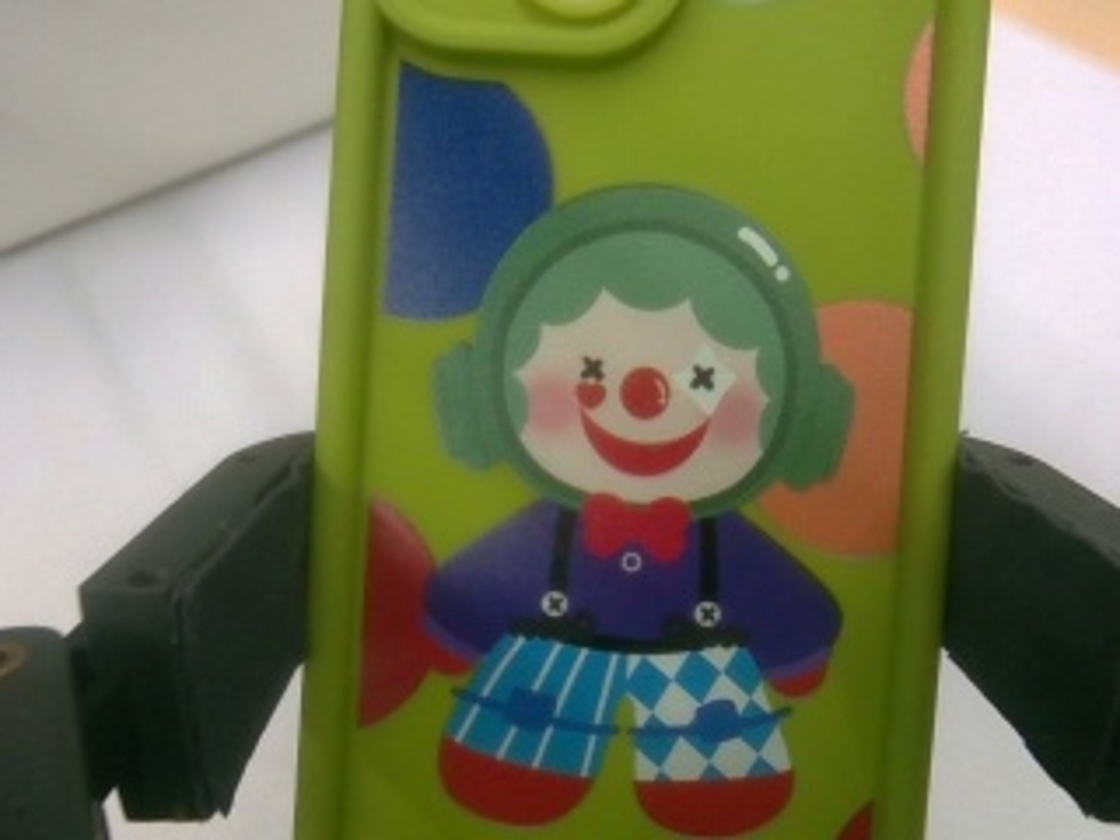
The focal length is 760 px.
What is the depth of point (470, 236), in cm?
8.1
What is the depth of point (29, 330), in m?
0.25
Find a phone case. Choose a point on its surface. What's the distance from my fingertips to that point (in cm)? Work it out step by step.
Where the fingertips would meet: at (611, 464), depth ≈ 11.2 cm
Phone case: at (652, 187), depth ≈ 8.1 cm
Ahead = object depth - fingertip depth = 8.1 - 11.2 = -3.1 cm
Right of the fingertips ≈ 0.2 cm
Down from the fingertips ≈ -3.1 cm
Straight-line distance = sqrt(ahead^2 + right^2 + down^2) = sqrt((-3.1)^2 + 0.2^2 + (-3.1)^2) = 4.4 cm
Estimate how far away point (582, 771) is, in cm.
8.2
